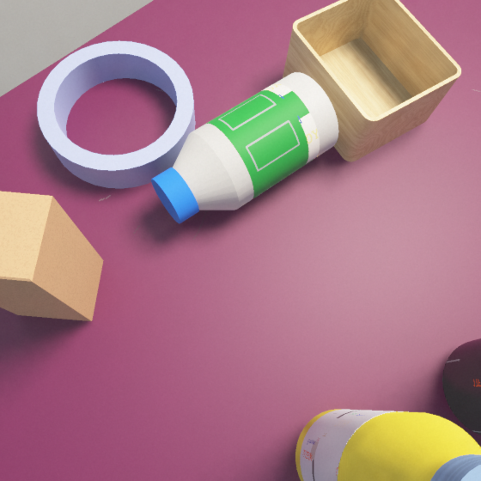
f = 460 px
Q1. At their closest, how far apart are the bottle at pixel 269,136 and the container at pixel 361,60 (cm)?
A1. 1.1

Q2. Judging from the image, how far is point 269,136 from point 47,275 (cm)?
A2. 13.5

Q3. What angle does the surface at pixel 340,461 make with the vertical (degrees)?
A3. 0

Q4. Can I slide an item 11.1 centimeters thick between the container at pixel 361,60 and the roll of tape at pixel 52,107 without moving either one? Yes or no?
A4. no

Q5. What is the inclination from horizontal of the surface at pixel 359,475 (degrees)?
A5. 68

